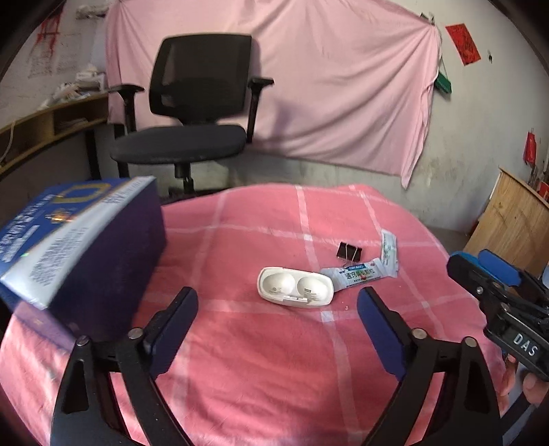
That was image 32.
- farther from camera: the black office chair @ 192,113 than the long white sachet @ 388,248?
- yes
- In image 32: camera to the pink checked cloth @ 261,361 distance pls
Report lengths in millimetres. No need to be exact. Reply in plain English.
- 113 mm or so.
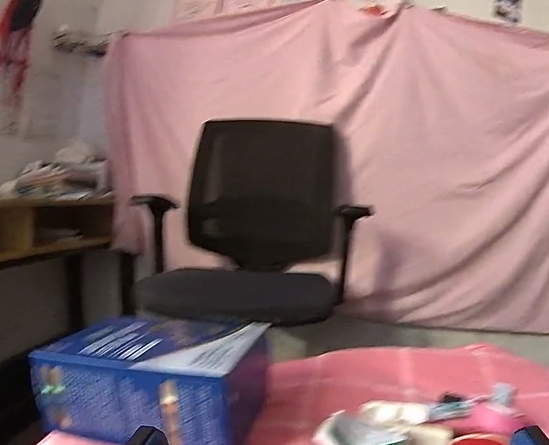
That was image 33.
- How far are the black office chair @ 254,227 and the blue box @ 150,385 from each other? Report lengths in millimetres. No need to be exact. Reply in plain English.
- Approximately 1008 mm.
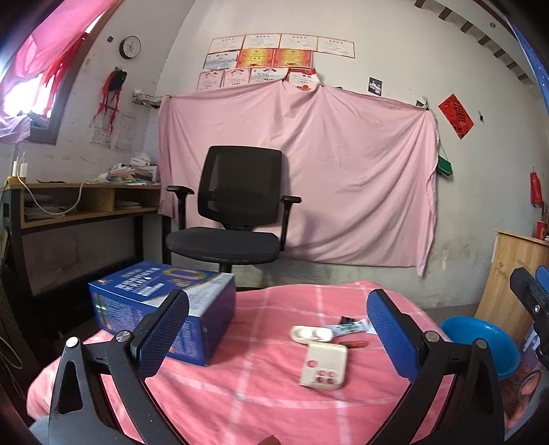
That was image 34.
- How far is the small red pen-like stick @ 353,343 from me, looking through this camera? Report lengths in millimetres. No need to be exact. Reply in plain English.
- The small red pen-like stick @ 353,343 sits about 255 mm away.
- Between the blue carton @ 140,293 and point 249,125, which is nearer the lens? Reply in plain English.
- The closer one is the blue carton @ 140,293.
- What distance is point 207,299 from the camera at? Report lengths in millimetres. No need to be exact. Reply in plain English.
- 226 mm or so.
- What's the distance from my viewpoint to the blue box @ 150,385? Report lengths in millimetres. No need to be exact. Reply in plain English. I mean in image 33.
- It's roughly 263 mm from the lens.
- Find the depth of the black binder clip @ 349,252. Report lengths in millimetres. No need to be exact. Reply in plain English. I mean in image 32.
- It's 210 mm away.
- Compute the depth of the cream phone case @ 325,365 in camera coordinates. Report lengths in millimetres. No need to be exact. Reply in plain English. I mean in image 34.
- It's roughly 212 mm from the lens.
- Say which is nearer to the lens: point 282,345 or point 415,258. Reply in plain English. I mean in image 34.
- Should be point 282,345.
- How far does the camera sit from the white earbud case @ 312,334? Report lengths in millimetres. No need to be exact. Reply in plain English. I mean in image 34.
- Depth: 271 mm.
